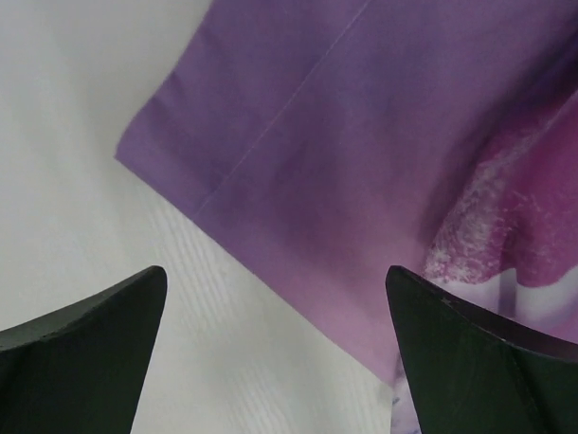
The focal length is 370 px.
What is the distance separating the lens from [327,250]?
0.551 feet

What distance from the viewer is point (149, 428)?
9.45 inches

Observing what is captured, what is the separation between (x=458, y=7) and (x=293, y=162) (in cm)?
7.9

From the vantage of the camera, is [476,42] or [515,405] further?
[476,42]

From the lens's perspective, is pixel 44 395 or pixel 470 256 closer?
pixel 44 395

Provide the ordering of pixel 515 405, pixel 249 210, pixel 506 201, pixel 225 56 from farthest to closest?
pixel 249 210
pixel 225 56
pixel 506 201
pixel 515 405

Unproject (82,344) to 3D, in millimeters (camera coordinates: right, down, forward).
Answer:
(-48, 30, 86)

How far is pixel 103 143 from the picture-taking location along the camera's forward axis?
0.17 metres

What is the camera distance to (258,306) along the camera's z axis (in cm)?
18.7

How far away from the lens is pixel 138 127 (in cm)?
16.3

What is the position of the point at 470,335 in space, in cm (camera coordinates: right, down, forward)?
(4.2, 2.7, 8.5)

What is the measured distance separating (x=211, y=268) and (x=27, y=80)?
0.12 m

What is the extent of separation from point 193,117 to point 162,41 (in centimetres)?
3.2

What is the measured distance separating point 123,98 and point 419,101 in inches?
4.84

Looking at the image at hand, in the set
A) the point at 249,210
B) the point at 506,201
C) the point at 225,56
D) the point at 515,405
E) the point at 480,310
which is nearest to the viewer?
the point at 515,405

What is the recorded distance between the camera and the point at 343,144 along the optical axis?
0.486 ft

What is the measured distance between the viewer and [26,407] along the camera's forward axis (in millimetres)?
67

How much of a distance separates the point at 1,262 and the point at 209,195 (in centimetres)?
14.3

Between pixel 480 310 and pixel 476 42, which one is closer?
pixel 480 310

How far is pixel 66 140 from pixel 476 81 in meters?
0.18

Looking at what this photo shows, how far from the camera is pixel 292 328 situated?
188 millimetres

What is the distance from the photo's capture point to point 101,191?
18.0 centimetres

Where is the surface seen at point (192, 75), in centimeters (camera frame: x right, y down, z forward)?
(-3.9, -5.8, 15.0)
